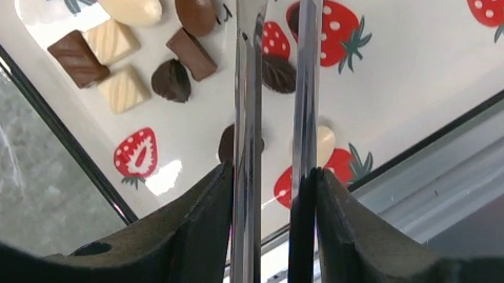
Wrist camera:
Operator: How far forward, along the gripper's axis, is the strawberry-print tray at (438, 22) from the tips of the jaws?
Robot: Roughly 17.9 cm
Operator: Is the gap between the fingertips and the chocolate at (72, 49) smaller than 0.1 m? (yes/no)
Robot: No
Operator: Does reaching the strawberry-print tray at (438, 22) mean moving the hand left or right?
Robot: Right
